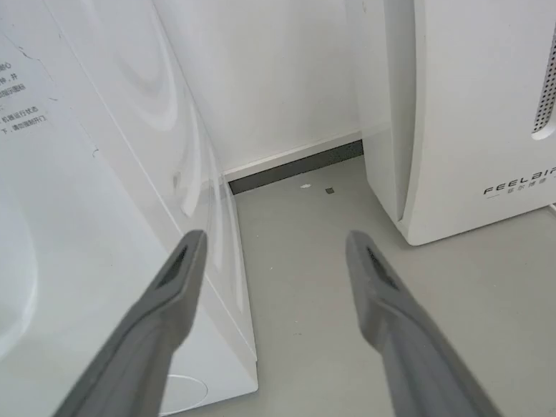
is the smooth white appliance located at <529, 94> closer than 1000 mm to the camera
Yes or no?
yes
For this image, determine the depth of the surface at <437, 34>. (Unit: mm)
Somewhere near 378 mm.
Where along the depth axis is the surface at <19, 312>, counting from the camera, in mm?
Depth: 327 mm.
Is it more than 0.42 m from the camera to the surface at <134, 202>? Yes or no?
no
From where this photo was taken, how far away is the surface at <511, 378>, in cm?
I'd say 43.0 cm.
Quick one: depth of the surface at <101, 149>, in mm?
Depth: 236 mm.
